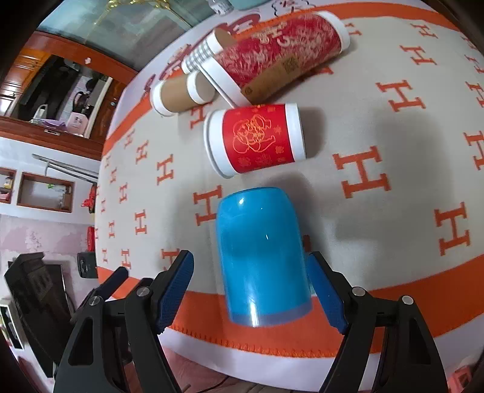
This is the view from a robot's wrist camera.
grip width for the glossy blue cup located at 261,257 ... 6.4 centimeters
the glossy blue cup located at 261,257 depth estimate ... 12.4 centimeters
